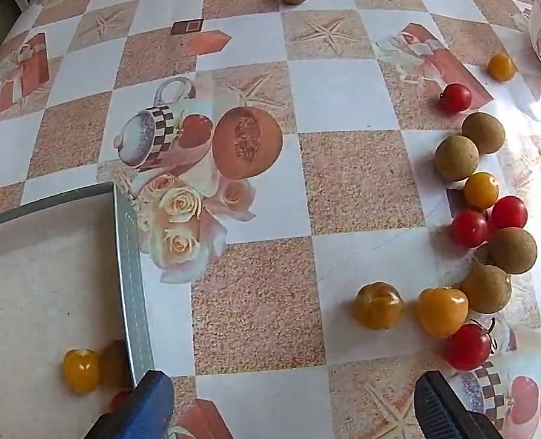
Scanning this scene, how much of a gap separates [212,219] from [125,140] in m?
0.09

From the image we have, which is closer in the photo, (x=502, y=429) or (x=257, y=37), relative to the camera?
(x=502, y=429)

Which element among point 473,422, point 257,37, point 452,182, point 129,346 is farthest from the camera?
point 257,37

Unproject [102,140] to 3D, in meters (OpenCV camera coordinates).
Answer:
(-0.113, -0.056, 0.231)

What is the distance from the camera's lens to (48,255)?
0.19 meters

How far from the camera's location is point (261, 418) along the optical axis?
158 mm

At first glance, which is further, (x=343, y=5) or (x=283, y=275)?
(x=343, y=5)

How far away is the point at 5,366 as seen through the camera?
16.6cm

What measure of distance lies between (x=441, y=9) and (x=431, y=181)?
0.20 m

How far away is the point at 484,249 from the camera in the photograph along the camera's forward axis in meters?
0.18

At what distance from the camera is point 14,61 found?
10.96 inches

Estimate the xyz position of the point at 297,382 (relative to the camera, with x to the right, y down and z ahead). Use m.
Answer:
(0.012, 0.077, 0.164)

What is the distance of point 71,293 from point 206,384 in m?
0.09

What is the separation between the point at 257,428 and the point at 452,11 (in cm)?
35.9

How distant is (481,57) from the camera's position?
249 millimetres

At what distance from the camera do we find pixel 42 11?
313mm

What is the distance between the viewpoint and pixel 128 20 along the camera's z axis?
28.8 centimetres

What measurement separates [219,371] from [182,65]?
0.21 meters

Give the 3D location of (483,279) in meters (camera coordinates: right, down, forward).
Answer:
(0.103, 0.026, 0.158)

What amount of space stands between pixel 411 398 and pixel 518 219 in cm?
11.4

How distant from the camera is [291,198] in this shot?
202 mm

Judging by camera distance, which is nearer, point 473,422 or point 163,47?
point 473,422

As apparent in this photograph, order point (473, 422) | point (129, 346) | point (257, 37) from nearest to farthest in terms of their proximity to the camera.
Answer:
point (473, 422) → point (129, 346) → point (257, 37)
